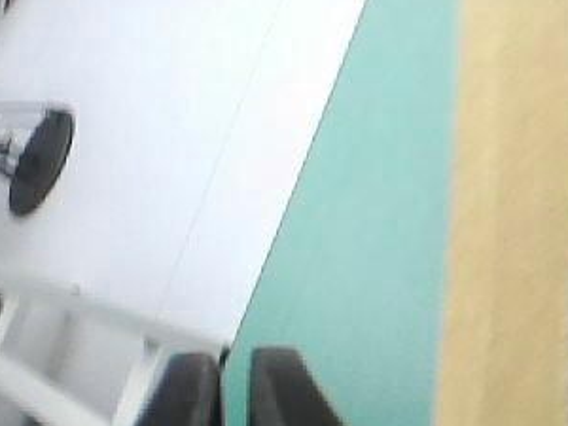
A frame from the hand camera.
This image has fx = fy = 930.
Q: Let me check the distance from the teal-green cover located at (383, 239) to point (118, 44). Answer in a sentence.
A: As the crow flies, the teal-green cover located at (383, 239) to point (118, 44) is 2.97 m.
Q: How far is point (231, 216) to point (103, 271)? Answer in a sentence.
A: A straight line from point (231, 216) to point (103, 271) would be 0.60 m long.
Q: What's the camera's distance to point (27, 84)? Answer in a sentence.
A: The estimated depth of point (27, 84) from the camera is 3.99 m.
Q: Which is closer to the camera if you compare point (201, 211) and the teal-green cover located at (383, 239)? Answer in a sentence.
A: Between point (201, 211) and the teal-green cover located at (383, 239), the one more in the foreground is the teal-green cover located at (383, 239).
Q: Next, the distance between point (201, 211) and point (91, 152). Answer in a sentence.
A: Measured point to point, point (201, 211) and point (91, 152) are 0.85 m apart.
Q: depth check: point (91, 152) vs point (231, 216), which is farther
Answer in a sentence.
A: Measured from the camera, the farther of point (91, 152) and point (231, 216) is point (91, 152).
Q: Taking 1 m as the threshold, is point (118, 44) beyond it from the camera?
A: Yes
